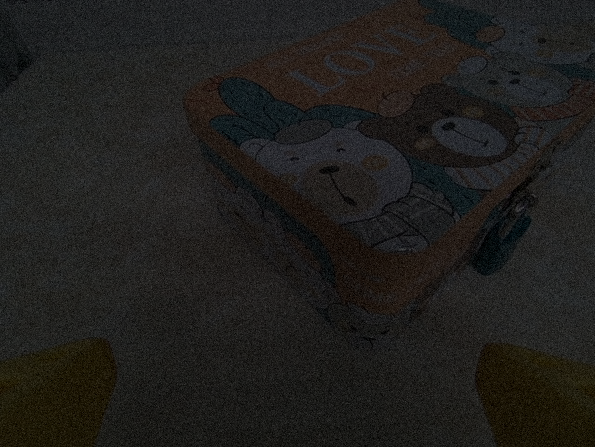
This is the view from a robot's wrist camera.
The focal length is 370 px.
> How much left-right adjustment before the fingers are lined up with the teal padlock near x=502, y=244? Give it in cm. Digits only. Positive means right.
+9.2
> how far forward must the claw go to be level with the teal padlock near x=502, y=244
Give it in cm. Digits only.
7.3
